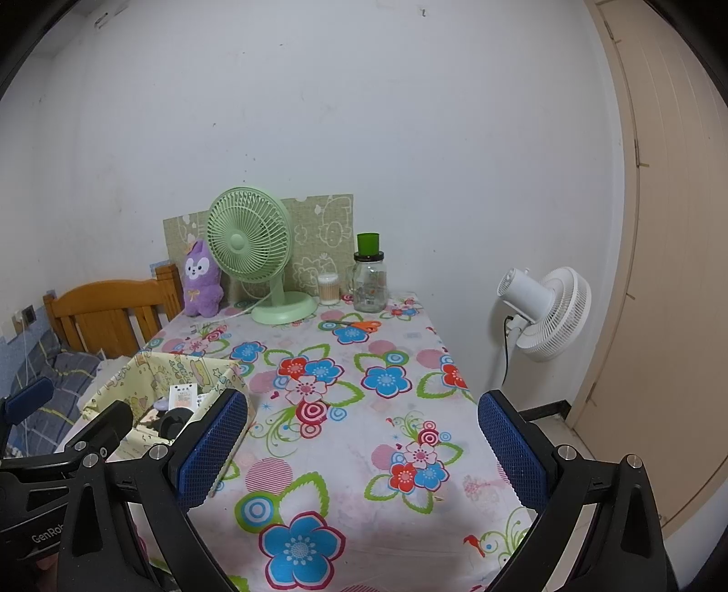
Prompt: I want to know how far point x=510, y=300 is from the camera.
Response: Around 692 mm.

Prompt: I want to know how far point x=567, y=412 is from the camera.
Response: Around 1100 mm.

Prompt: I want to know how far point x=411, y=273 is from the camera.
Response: Around 815 mm.

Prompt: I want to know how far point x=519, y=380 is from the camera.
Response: Around 1030 mm.

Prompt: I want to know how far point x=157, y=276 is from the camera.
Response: Around 715 mm.

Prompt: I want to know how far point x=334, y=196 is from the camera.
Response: Around 715 mm.

